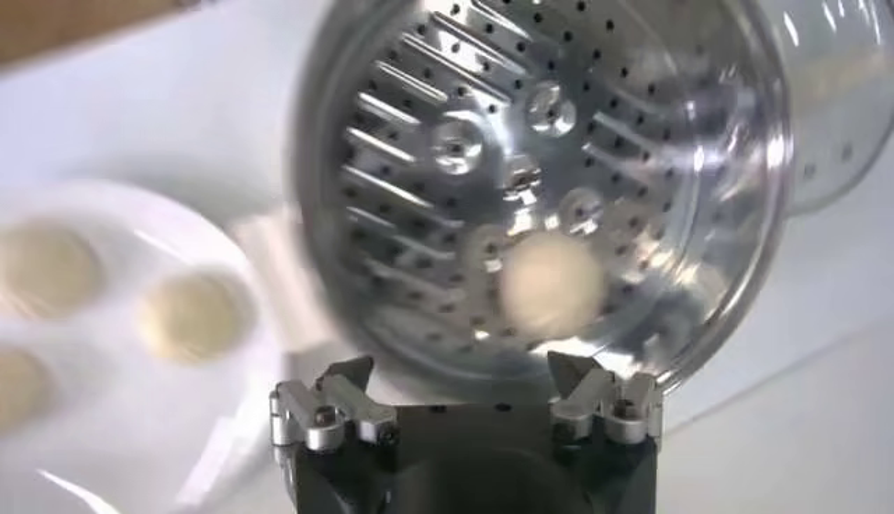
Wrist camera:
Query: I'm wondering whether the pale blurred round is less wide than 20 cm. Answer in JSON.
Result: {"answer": true}
